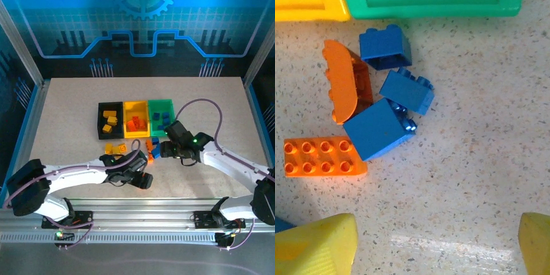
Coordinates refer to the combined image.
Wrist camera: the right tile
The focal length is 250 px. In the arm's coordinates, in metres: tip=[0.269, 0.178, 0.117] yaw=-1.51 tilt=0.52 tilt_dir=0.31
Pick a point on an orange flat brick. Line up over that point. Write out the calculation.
Orange flat brick: at (323, 158)
Spot straight below the gripper: (455, 182)
Offset right in the picture: about -0.103 m
Offset up in the picture: about 0.021 m
Picture right, in the arm's axes = (cos(yaw), sin(yaw)) = (cos(-1.51), sin(-1.51)) = (0.061, -0.998)
Picture up, in the arm's axes = (-sin(yaw), cos(yaw)) = (0.998, 0.061)
Move = offset right * picture right + offset up * picture up = -0.103 * (0.061, -0.998) + 0.021 * (0.998, 0.061) = (0.015, 0.104) m
Target = tip + move = (0.269, 0.178) + (0.015, 0.104) = (0.284, 0.282) m
Distance to move = sqrt(0.015^2 + 0.104^2) = 0.105 m
Lined up already (within 0.02 m)? 0.105 >= 0.02, so no
